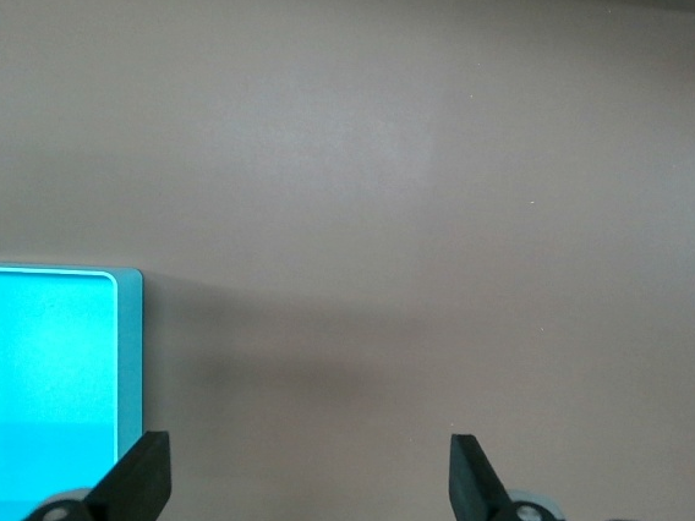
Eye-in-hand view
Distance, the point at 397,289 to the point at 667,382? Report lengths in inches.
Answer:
15.8 in
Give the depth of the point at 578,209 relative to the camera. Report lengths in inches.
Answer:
24.2 in
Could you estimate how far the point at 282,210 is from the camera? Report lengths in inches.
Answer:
23.0 in
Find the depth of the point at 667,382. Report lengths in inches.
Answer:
25.5 in
